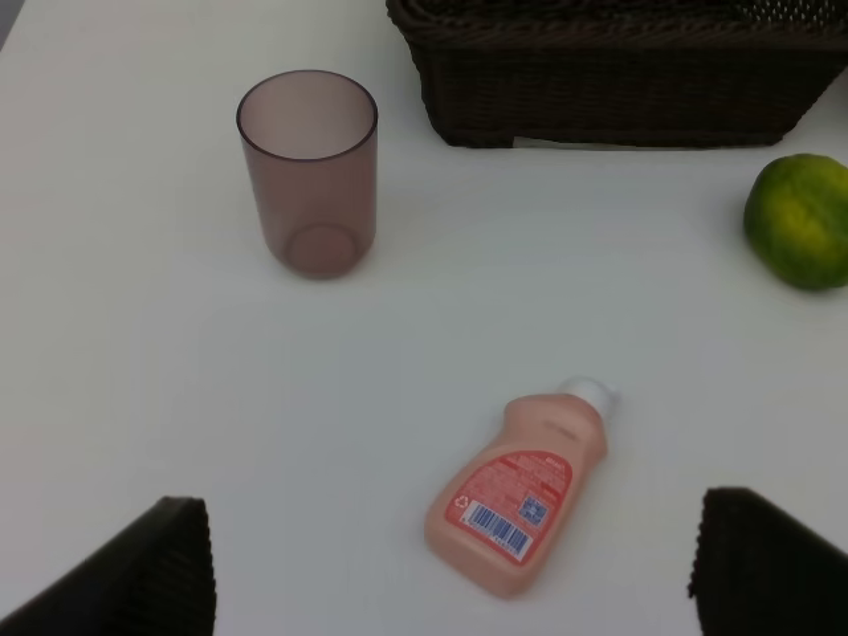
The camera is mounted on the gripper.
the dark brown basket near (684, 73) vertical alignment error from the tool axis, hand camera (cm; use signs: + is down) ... -2.4
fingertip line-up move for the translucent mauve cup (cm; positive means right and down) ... [-6.8, -0.5]
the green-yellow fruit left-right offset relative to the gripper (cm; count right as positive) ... +20.2
